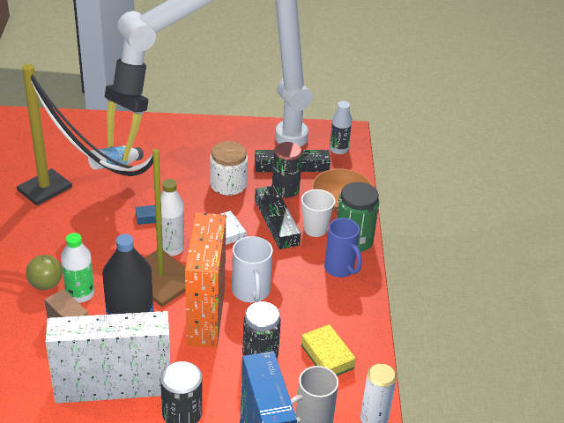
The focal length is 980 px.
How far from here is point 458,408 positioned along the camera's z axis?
268.3 centimetres

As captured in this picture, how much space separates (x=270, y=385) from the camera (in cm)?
164.2

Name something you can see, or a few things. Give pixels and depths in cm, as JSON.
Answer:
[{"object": "can", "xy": [181, 393], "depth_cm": 173.2}]

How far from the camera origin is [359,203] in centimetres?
209.8

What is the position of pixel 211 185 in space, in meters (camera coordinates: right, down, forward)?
(-0.165, -0.061, 2.314)

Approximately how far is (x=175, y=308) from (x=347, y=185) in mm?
459

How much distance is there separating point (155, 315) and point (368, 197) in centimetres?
57.7

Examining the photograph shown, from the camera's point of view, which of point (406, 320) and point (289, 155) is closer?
point (289, 155)

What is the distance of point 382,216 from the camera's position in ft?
10.74

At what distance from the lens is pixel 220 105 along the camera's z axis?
3712mm

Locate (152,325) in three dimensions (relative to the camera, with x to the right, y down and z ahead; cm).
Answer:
(-23.1, 20.5, 176.0)

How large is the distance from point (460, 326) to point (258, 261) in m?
1.04

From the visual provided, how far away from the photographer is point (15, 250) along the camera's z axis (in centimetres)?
213.5

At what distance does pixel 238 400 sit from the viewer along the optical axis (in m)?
1.86

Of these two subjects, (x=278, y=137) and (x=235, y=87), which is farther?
(x=235, y=87)

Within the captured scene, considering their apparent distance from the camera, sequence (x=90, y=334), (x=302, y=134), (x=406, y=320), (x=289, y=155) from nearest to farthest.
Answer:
1. (x=90, y=334)
2. (x=289, y=155)
3. (x=302, y=134)
4. (x=406, y=320)

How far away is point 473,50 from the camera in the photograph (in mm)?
4107

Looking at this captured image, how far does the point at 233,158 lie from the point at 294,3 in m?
0.38
